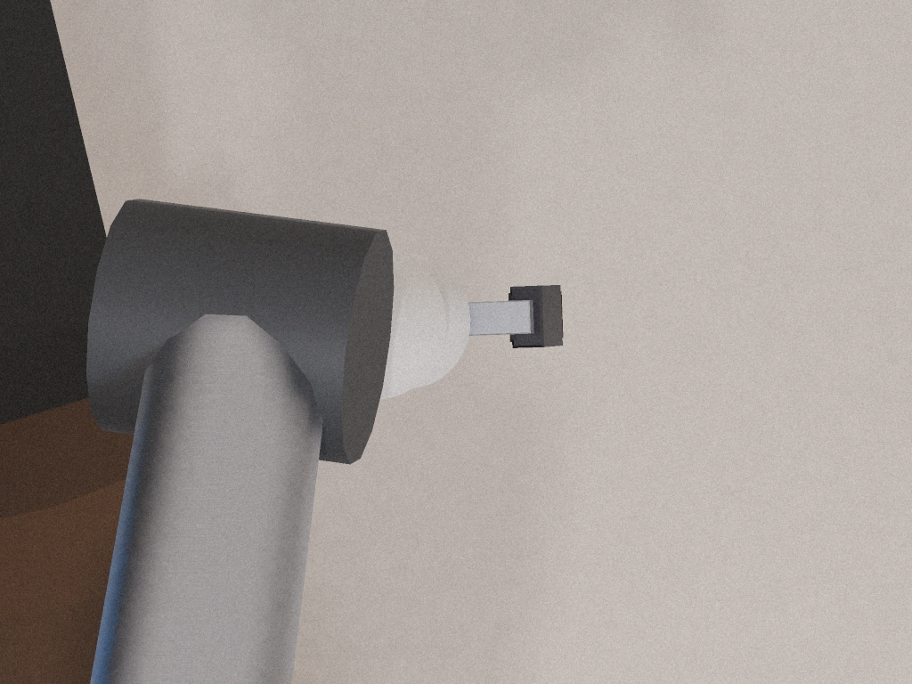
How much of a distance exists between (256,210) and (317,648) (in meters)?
0.416

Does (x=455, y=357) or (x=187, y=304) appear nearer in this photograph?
(x=187, y=304)

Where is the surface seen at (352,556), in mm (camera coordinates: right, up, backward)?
(-79, -164, -2642)

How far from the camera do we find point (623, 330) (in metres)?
2.745

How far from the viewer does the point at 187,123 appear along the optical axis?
288.9cm

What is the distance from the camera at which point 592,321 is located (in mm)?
2752

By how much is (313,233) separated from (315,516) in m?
1.369

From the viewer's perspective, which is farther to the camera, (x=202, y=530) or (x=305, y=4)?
(x=305, y=4)

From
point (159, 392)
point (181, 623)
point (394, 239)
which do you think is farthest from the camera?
point (394, 239)

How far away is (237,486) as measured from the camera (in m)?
1.225

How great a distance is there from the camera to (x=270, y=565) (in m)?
1.209

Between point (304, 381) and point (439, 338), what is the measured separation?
17.8cm

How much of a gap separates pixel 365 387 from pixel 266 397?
0.252 feet

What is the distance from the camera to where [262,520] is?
3.998 feet

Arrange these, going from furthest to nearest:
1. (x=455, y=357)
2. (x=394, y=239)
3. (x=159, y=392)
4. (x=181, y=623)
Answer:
(x=394, y=239) > (x=455, y=357) > (x=159, y=392) > (x=181, y=623)

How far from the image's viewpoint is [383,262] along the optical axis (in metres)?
1.333

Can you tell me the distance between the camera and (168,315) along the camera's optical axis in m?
1.291

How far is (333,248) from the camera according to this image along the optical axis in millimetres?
1298

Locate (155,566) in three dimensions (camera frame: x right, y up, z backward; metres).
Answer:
(-0.104, -0.078, -1.198)

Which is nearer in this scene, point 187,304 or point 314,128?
point 187,304

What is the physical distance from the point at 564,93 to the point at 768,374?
0.328 meters

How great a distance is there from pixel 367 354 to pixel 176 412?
99mm

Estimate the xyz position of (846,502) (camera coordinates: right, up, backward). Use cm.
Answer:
(29.9, -12.3, -264.4)
